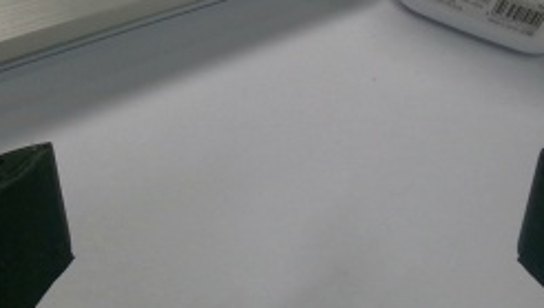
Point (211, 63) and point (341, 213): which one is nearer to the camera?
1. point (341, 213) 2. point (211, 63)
1
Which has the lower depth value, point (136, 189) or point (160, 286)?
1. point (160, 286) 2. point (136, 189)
1
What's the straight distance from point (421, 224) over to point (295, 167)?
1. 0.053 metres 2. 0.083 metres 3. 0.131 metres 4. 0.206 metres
1
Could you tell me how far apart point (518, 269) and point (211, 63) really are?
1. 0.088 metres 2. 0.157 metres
2
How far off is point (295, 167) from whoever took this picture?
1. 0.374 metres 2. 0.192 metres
2
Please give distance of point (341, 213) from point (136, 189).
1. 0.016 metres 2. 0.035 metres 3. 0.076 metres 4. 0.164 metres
3
